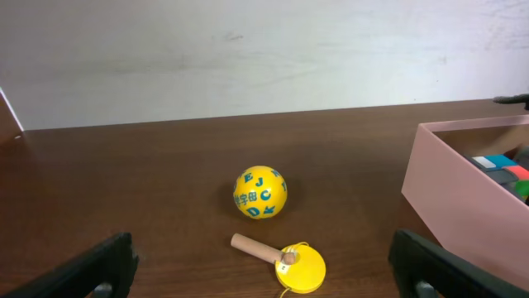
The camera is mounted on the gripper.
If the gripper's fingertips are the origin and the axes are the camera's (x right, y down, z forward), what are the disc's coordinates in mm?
36, 87, 161
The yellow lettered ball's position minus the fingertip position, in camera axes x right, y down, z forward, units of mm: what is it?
-5, 13, 207
